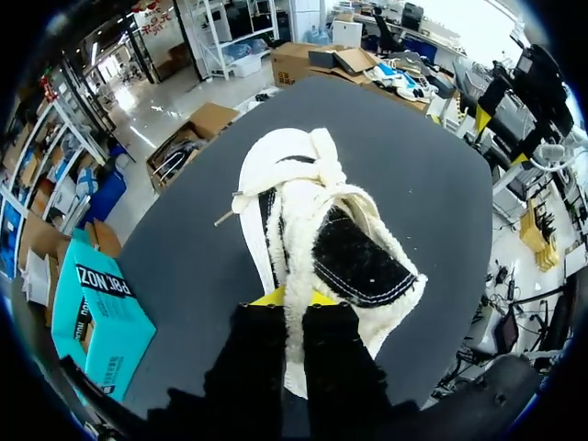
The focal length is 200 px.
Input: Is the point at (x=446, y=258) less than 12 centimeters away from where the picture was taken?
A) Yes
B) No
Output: B
